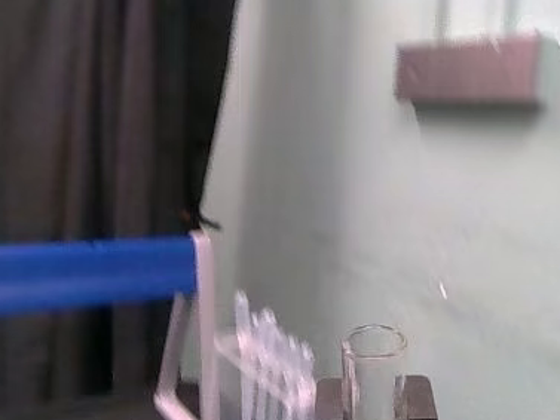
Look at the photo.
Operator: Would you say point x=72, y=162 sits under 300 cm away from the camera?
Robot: yes
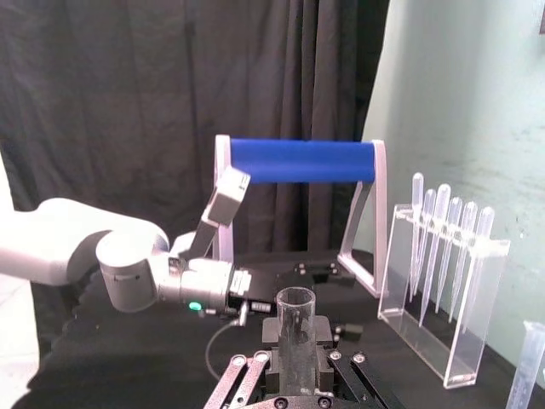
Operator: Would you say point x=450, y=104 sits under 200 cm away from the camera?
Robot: yes
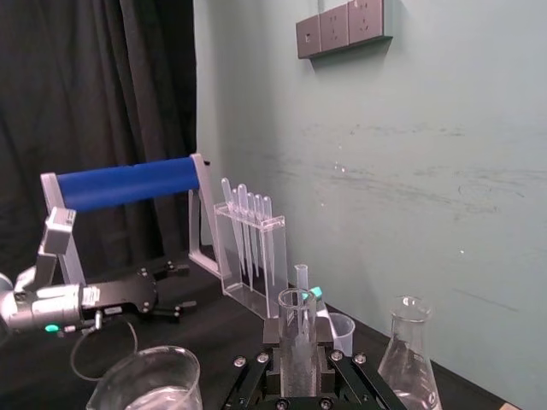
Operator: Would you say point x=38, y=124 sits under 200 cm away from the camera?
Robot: yes
